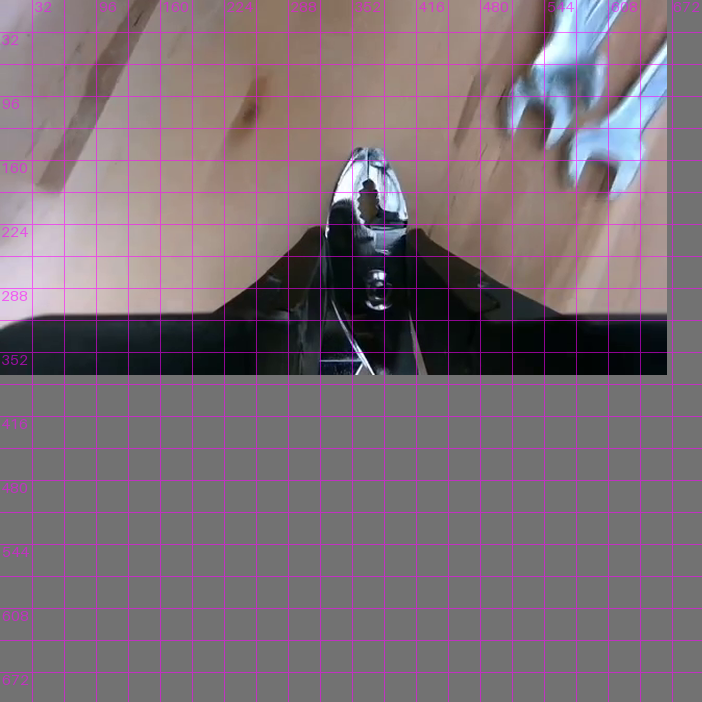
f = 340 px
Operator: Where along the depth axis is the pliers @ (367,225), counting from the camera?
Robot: 9.9 cm
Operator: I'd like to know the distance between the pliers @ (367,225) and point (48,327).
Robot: 7.6 cm
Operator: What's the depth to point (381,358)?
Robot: 9.9 cm
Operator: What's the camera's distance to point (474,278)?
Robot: 7.3 cm
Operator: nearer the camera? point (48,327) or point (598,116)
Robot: Point (48,327)
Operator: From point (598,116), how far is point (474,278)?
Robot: 8.1 cm
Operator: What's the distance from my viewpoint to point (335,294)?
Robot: 9.9 cm
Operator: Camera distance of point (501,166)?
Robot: 11.1 cm
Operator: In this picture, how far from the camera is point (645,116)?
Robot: 11.0 cm
